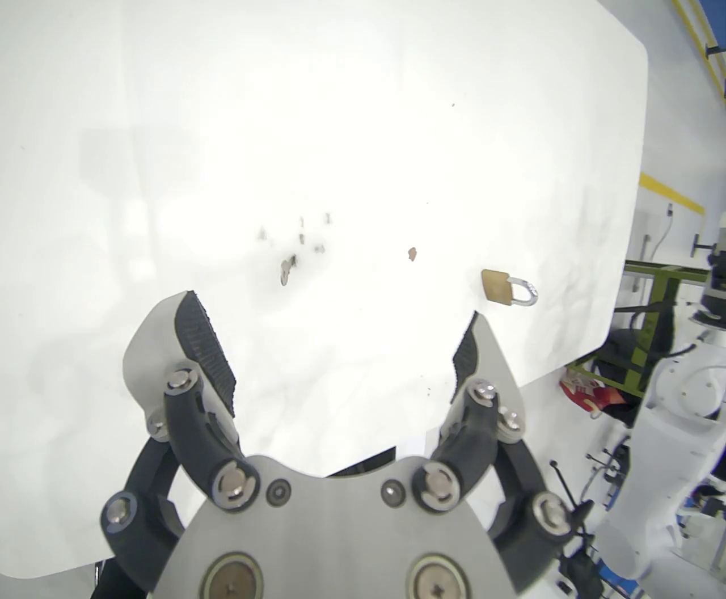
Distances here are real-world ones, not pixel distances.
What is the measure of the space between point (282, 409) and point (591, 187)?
1.838 ft

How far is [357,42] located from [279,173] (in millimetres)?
125

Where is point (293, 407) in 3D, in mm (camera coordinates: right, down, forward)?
(-49, 102, 262)

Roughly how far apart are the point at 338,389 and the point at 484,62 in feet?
1.224

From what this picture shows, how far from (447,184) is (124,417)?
357 millimetres

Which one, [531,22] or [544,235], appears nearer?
[531,22]

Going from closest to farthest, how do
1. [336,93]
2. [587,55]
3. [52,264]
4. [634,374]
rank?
[52,264]
[336,93]
[587,55]
[634,374]

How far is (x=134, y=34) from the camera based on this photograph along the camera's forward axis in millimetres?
146

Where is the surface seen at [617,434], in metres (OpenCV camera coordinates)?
(3.633, 1.739, 3.302)

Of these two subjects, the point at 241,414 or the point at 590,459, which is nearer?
the point at 241,414

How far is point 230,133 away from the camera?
0.602ft

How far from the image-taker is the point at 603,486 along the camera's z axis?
334.0cm

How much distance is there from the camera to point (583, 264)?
1.489ft

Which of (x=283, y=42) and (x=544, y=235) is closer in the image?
(x=283, y=42)

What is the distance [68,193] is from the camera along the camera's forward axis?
15.3cm

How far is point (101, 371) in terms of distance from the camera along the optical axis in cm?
18.3

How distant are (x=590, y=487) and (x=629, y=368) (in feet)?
10.062

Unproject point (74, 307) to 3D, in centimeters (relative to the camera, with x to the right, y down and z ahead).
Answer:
(-17.7, 0.3, 16.8)

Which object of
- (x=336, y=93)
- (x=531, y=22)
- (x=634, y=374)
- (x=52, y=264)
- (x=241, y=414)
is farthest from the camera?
(x=634, y=374)

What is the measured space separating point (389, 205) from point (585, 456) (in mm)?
4106

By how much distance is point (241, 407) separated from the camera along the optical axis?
0.237 metres

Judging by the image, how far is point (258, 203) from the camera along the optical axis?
20.3cm

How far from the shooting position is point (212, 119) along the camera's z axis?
177 mm
